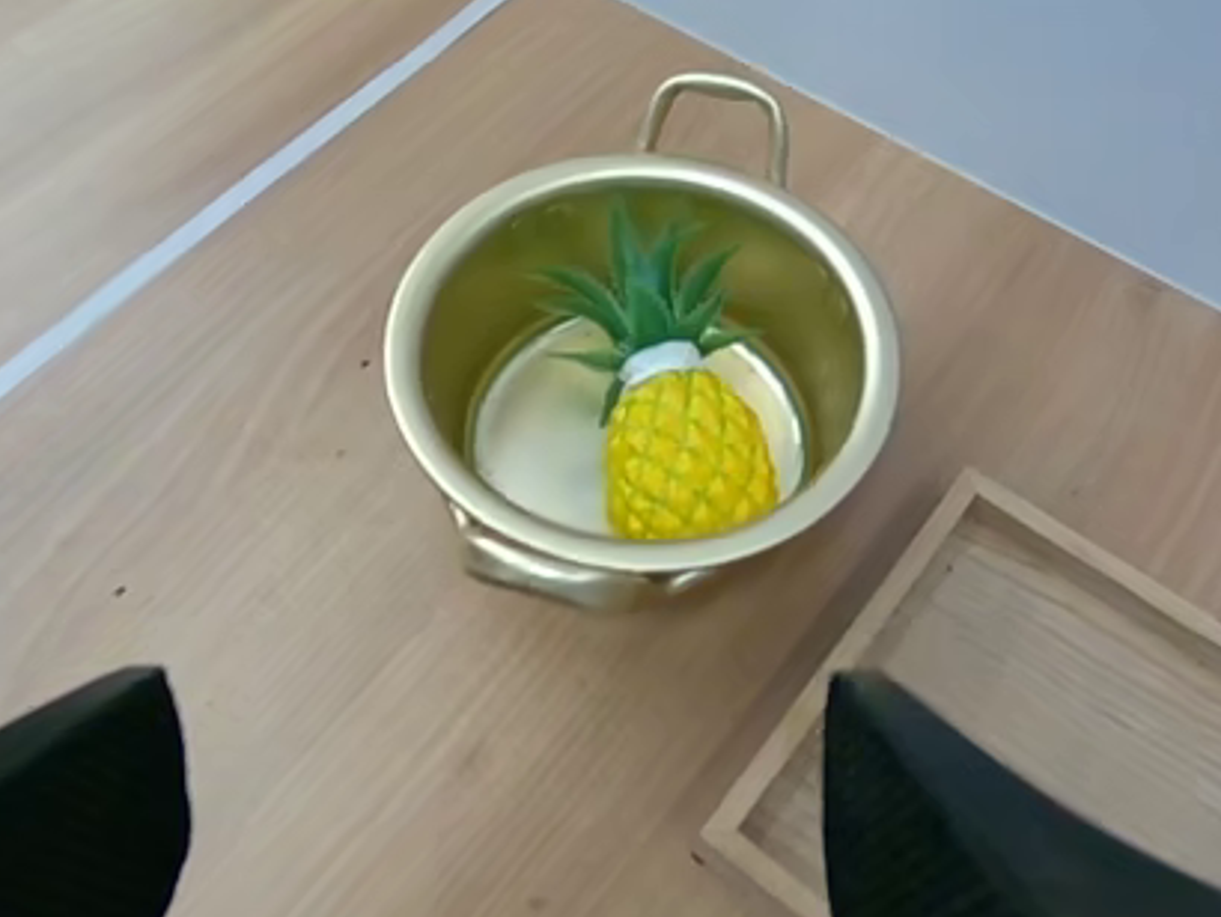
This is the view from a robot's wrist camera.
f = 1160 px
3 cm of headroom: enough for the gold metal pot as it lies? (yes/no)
No
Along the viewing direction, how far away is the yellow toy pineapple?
About 36.6 cm from the camera.
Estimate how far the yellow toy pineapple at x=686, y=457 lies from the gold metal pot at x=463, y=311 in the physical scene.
I get 10.2 cm.
